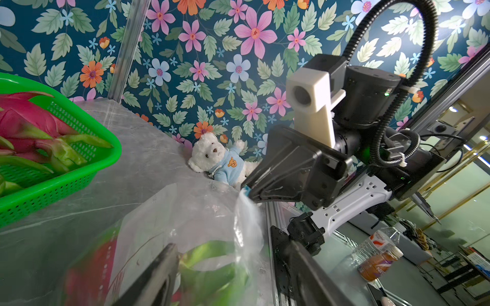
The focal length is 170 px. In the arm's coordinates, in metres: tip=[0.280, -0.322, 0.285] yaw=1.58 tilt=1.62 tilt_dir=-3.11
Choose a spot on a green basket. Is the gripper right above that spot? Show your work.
Green basket: at (46, 188)
Where the gripper would land: below the image
Error right in the image ≈ -0.197 m
Error up in the image ≈ 0.124 m
Image right, in the arm's axes = (cos(yaw), sin(yaw)) = (cos(1.58), sin(1.58)) = (-0.009, 1.000)
Image up, in the arm's axes = (-sin(yaw), cos(yaw)) = (-1.000, -0.009)
Move = error right * image right + error up * image up = -0.197 * (-0.009, 1.000) + 0.124 * (-1.000, -0.009) = (-0.122, -0.198) m
Target = tip + move = (0.280, -0.322) + (-0.122, -0.198) = (0.158, -0.520) m
Distance to move = sqrt((-0.122)^2 + (-0.198)^2) = 0.233 m
Lined up (within 0.02 m)? 0.233 >= 0.02, so no
